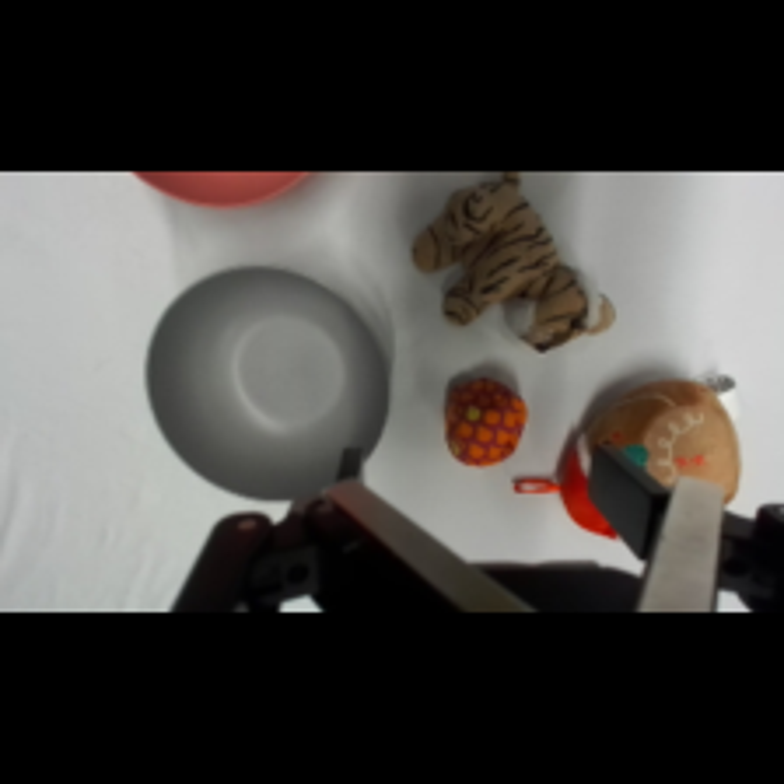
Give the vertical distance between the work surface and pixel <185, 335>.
It's 38 millimeters up.

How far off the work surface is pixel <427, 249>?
It's 16 millimeters up.

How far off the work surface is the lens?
It's 350 millimeters up.

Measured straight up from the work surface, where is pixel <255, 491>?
Its height is 53 millimeters.

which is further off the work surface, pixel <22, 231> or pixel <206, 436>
It's pixel <206, 436>.

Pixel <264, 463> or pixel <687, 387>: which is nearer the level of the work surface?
It's pixel <264, 463>.

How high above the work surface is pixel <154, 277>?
It's 0 millimeters up.

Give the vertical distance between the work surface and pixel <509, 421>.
It's 54 millimeters up.

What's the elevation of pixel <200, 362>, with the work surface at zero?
Its height is 20 millimeters.

